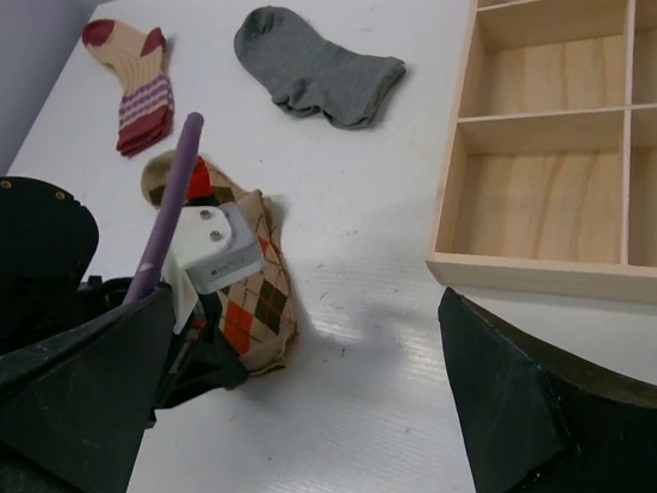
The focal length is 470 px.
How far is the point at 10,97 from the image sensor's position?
0.760m

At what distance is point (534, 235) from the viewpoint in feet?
1.096

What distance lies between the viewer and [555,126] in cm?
32.6

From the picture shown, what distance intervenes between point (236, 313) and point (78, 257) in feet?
0.707

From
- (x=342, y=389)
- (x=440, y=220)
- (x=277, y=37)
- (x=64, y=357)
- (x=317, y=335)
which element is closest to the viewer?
(x=64, y=357)

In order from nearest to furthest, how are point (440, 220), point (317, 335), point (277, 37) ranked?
point (440, 220) < point (317, 335) < point (277, 37)

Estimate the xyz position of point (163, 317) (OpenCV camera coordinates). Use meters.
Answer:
(-0.051, 0.022, 0.143)

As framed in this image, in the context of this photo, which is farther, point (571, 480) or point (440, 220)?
point (440, 220)

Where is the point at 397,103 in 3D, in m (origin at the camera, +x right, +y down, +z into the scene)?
(0.065, -0.135, 0.440)

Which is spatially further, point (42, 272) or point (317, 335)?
point (317, 335)

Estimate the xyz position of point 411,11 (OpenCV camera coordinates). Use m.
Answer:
(0.086, -0.243, 0.481)

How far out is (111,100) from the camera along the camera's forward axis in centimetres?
66.8

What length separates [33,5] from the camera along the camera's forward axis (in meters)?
0.785

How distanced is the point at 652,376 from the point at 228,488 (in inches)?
11.89

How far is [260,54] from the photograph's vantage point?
0.549 metres

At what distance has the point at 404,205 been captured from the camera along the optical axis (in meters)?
0.393

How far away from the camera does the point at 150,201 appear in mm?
522

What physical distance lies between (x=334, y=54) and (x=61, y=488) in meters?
0.479

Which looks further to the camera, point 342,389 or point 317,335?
point 317,335

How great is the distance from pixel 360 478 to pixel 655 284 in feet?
0.722

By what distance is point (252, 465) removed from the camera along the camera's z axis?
359 mm

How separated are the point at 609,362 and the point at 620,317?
0.030 m

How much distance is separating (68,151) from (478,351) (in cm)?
70.6
